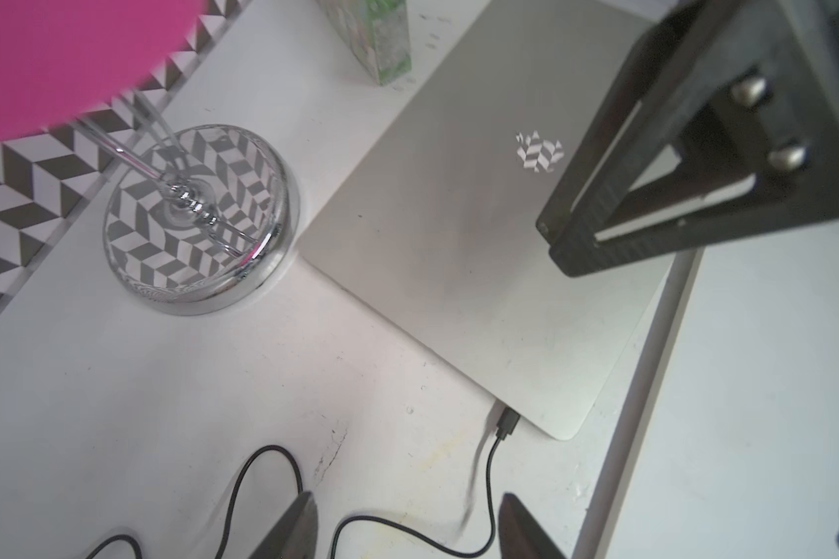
- How big is the gap between the gripper tips and the silver laptop, in m? Tell me briefly.
- Right now, the silver laptop is 0.175 m from the gripper tips.
